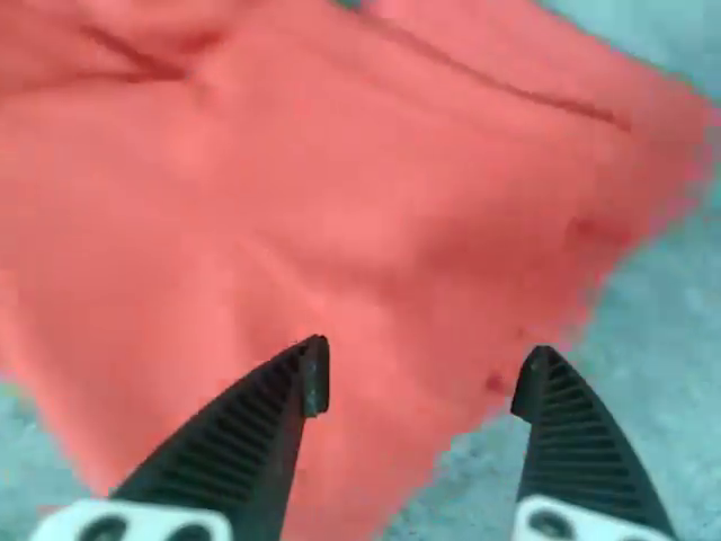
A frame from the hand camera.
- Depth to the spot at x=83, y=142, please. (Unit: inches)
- 6.2 in
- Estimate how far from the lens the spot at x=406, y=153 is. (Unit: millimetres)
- 158 mm
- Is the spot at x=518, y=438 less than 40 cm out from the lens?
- yes
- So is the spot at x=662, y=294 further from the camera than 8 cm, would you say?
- yes
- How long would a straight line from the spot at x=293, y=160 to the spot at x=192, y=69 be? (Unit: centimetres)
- 3.8 cm
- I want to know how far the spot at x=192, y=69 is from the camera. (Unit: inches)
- 5.9 in
